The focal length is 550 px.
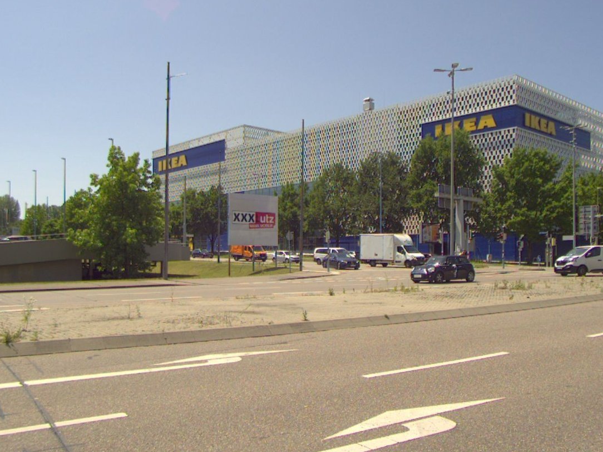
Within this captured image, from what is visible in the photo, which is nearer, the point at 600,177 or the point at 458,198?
the point at 458,198

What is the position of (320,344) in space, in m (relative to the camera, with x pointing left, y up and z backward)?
(-0.29, -1.85, -8.82)

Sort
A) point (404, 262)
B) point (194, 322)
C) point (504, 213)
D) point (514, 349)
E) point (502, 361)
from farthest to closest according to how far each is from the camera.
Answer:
point (504, 213)
point (404, 262)
point (194, 322)
point (514, 349)
point (502, 361)

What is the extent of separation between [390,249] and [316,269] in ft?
44.5

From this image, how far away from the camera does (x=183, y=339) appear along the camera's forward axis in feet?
29.3

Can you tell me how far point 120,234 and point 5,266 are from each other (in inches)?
291

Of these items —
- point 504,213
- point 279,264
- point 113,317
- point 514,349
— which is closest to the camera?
point 514,349

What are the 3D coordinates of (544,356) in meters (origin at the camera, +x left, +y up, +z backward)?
(-3.42, -1.78, -7.98)

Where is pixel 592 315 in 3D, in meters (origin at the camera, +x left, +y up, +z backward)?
(-6.57, -1.96, -12.94)

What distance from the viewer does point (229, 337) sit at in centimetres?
937

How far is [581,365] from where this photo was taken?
743cm

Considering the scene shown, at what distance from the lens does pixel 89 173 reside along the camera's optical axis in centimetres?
3272

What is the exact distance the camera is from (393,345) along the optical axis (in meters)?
8.73

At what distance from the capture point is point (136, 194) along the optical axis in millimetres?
32281

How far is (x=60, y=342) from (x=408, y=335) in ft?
19.2

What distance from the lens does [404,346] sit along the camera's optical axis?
874cm

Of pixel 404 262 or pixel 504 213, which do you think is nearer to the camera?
pixel 404 262

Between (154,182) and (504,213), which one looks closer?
(154,182)

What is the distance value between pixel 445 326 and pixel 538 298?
5.93 m

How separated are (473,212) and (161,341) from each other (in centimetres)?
7546

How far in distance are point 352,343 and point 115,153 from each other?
27680 mm

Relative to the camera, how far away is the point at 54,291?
22517 mm

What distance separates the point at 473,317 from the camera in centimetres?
1229
